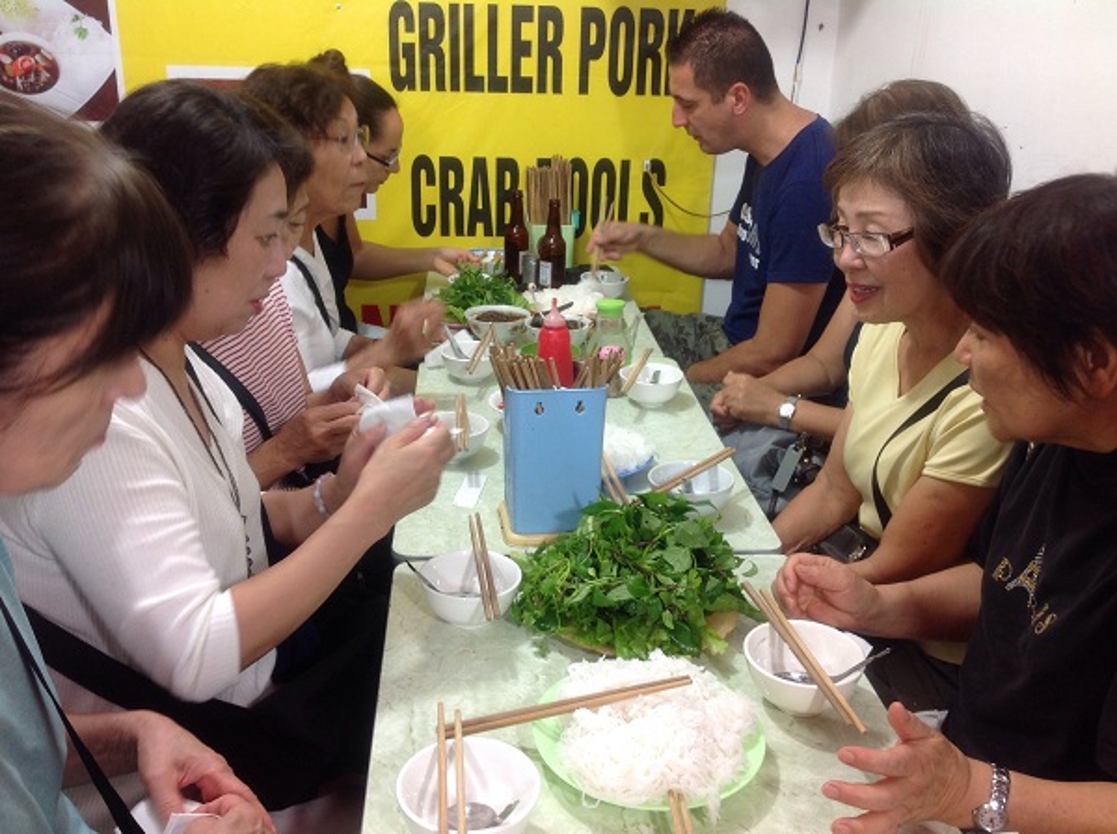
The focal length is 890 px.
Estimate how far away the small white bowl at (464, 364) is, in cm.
231.5
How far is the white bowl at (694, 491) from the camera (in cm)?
168.0
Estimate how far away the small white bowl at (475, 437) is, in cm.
184.9
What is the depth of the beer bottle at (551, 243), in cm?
326.0
